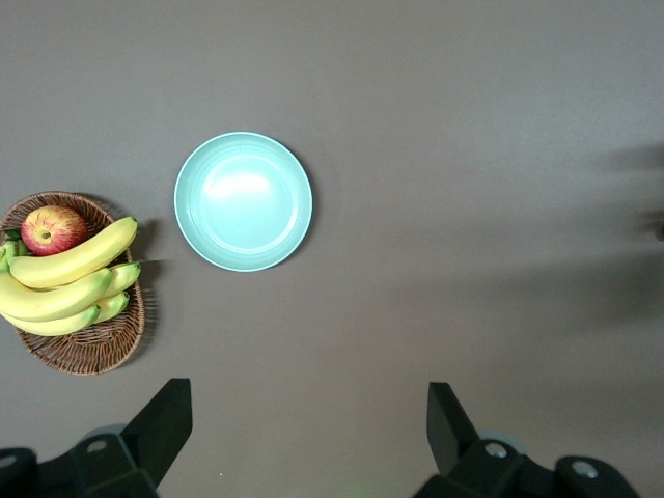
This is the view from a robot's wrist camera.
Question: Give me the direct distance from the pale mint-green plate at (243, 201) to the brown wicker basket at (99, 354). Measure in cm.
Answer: 32.9

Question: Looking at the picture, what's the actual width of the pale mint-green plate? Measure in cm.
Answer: 19.8

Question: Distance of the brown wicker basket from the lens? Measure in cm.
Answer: 61.9

